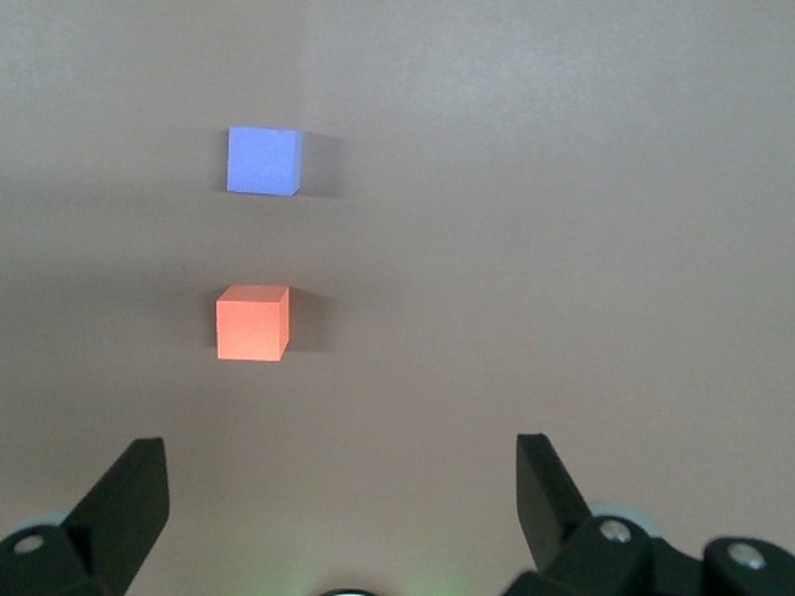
1. is the blue block at pixel x=263, y=154 less than 9cm across
Yes or no?
yes
2. The blue block at pixel x=263, y=154 is the goal: which vertical direction on screen gets the orange block at pixel x=252, y=312 there?
up
3. Compared with 16cm, is the orange block at pixel x=252, y=312 narrower? Yes or no?
yes
4. State which way the blue block at pixel x=263, y=154 must move sideways for it to be horizontally centred in the photo.
right
5. Does the orange block at pixel x=252, y=312 need moving right or left to be centred horizontally in the frame?
right
